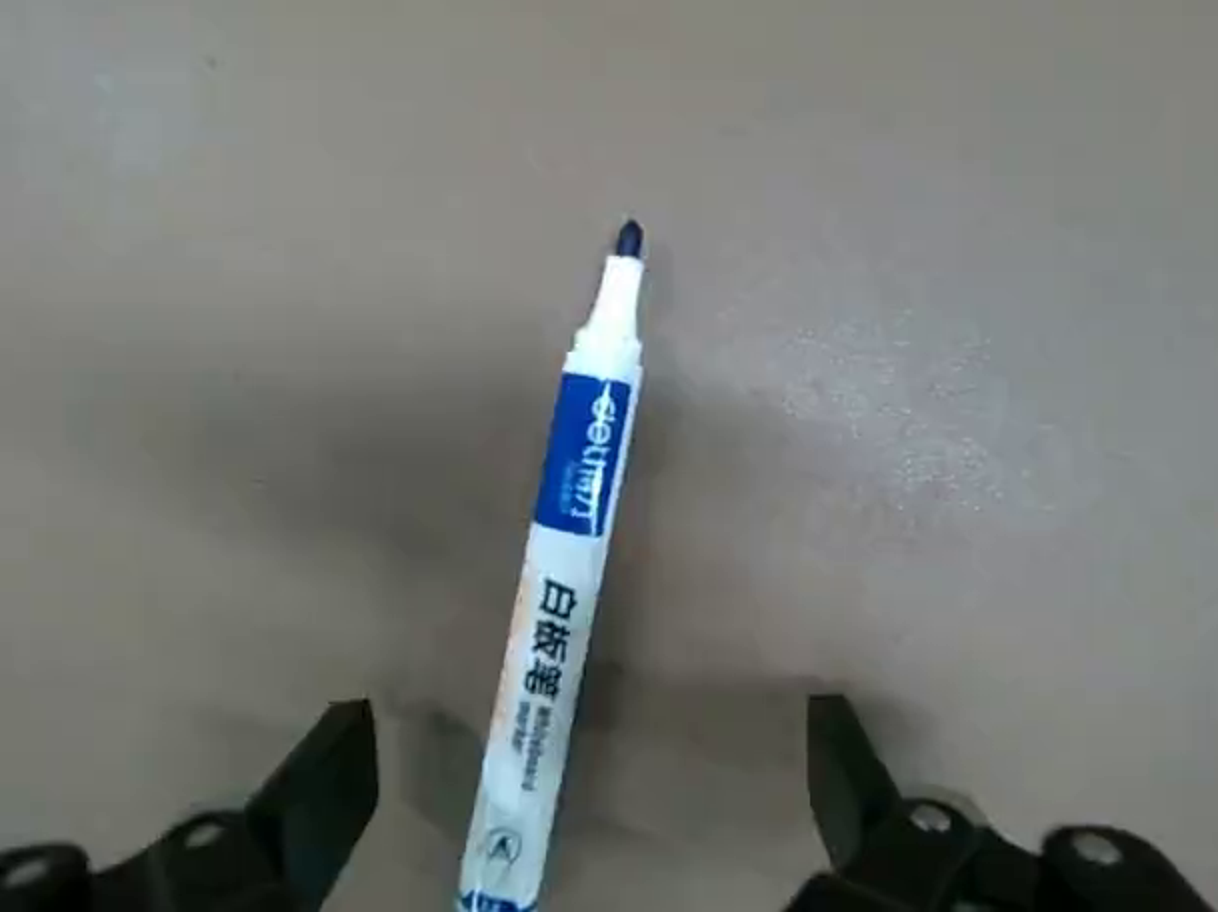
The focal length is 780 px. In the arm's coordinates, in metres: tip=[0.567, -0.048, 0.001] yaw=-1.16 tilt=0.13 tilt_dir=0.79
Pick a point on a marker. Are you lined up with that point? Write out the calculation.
Marker: at (525, 763)
Going straight down, the gripper lands at: (598, 706)
Error right in the picture ≈ -0.012 m
Error up in the picture ≈ -0.005 m
Picture right, in the arm's axes = (cos(yaw), sin(yaw)) = (cos(-1.16), sin(-1.16)) = (0.399, -0.917)
Picture up, in the arm's axes = (-sin(yaw), cos(yaw)) = (0.917, 0.399)
Move = error right * picture right + error up * picture up = -0.012 * (0.399, -0.917) + (-0.005) * (0.917, 0.399) = (-0.009, 0.009) m
New position = tip + move = (0.567, -0.048) + (-0.009, 0.009) = (0.558, -0.039) m
Distance to move = sqrt((-0.009)^2 + 0.009^2) = 0.013 m
Lined up (within 0.02 m)? 0.013 < 0.02, so yes
